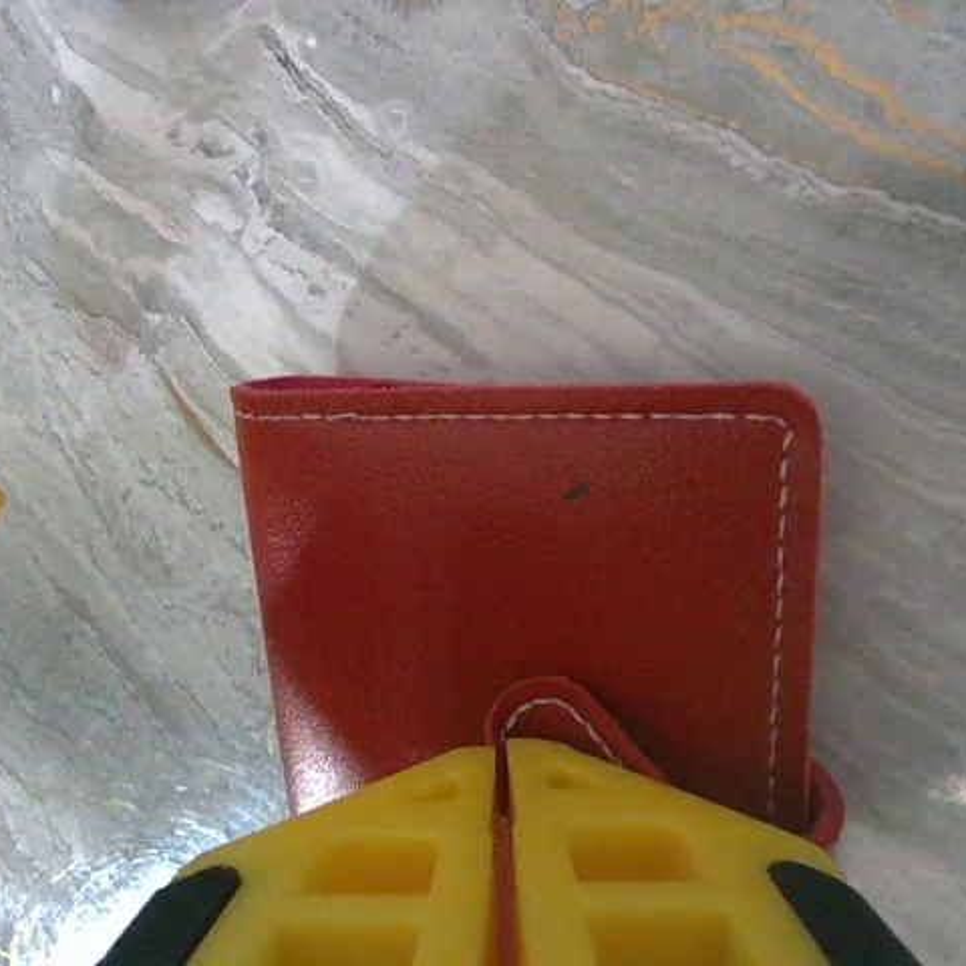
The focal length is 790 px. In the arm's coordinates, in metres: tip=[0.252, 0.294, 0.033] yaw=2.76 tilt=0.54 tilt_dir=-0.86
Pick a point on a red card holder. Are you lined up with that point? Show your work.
Red card holder: pixel (463, 542)
Spot straight below the gripper: (569, 709)
Offset right in the image: about -0.006 m
Offset up in the image: about 0.029 m
Image right, in the arm's axes = (cos(yaw), sin(yaw)) = (cos(2.76), sin(2.76)) = (-0.928, 0.372)
Image up, in the arm's axes = (-sin(yaw), cos(yaw)) = (-0.372, -0.928)
Move = offset right * image right + offset up * image up = -0.006 * (-0.928, 0.372) + 0.029 * (-0.372, -0.928) = (-0.005, -0.029) m
New position = tip + move = (0.252, 0.294) + (-0.005, -0.029) = (0.247, 0.265) m
Distance to move = sqrt((-0.005)^2 + (-0.029)^2) = 0.029 m
Lined up (within 0.02 m)? 0.029 >= 0.02, so no
